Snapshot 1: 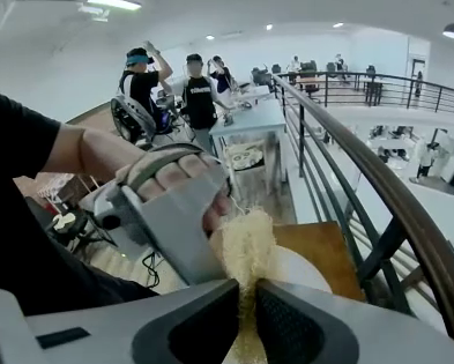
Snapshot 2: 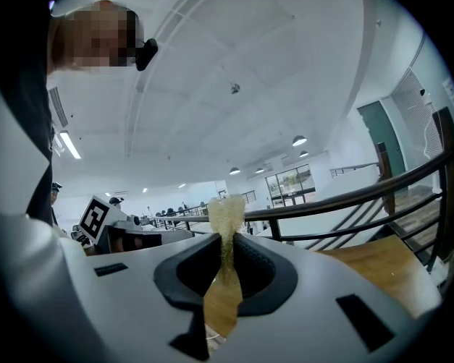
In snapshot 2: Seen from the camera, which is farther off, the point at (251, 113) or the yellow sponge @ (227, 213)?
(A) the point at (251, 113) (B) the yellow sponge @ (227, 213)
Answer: A
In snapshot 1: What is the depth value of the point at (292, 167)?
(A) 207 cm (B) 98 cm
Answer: A
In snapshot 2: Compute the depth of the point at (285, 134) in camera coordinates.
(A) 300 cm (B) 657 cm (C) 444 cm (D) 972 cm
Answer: C
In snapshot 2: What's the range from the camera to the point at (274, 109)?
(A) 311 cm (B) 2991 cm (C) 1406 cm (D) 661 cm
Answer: A
